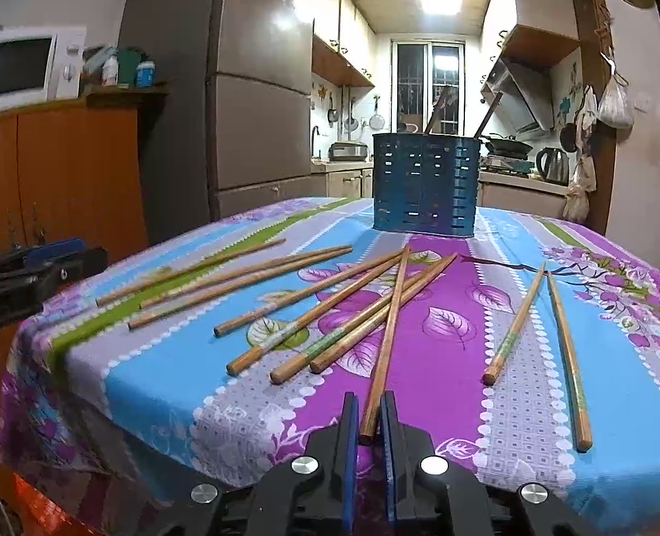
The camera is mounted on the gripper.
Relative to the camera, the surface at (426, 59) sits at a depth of 2.925 meters.
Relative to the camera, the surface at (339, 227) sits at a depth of 0.471 meters.
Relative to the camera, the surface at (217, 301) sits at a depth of 0.242 meters.
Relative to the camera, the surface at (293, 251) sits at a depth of 0.366 meters.
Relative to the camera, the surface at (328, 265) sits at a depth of 0.313 meters.
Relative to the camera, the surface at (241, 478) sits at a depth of 0.114 meters.
